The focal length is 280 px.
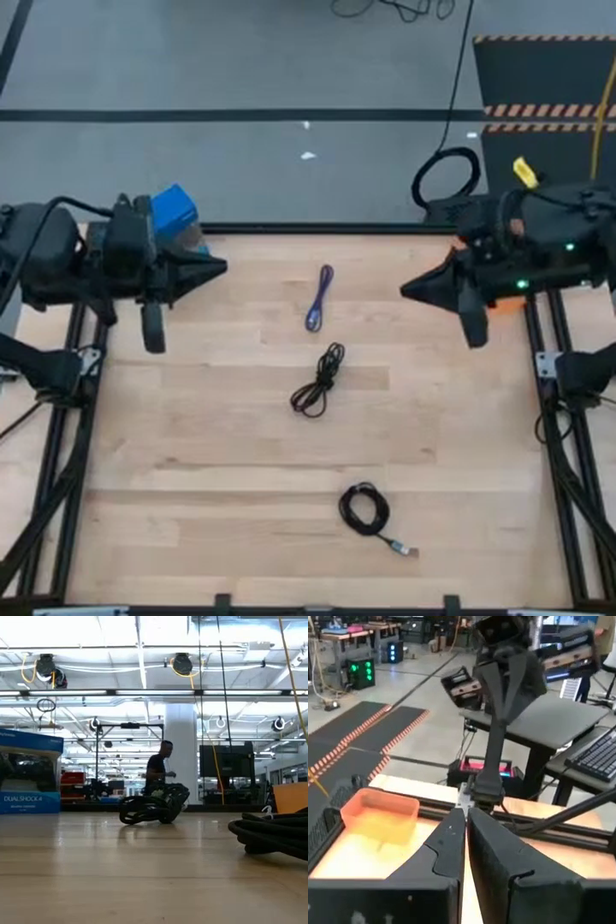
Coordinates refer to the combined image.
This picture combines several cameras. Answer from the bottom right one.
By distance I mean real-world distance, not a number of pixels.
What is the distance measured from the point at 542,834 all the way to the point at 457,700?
1.743 ft

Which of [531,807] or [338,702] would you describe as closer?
[531,807]

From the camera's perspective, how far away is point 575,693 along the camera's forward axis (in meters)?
2.973

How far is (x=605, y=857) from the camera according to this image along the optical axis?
0.756 meters

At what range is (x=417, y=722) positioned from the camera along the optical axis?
3.564 m

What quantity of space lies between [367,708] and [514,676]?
12.578 ft

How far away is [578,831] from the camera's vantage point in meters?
0.806

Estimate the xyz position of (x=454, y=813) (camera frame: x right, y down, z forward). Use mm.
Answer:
(-3, 15, 98)

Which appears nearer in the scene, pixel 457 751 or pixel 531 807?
pixel 531 807

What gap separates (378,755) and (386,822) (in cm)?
211.5

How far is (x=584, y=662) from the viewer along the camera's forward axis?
1.047ft

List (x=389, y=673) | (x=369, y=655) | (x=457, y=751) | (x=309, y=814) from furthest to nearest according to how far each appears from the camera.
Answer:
(x=389, y=673) → (x=369, y=655) → (x=457, y=751) → (x=309, y=814)

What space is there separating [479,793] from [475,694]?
0.393 m

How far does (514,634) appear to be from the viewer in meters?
0.321

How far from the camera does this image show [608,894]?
0.036 metres

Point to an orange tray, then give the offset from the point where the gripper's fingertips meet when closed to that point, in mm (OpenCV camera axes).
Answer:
[378, 813], offset (-243, 105, 674)

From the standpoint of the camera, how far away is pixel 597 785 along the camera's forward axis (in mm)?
939

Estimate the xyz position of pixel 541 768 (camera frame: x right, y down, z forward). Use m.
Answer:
(0.295, -0.008, 1.070)
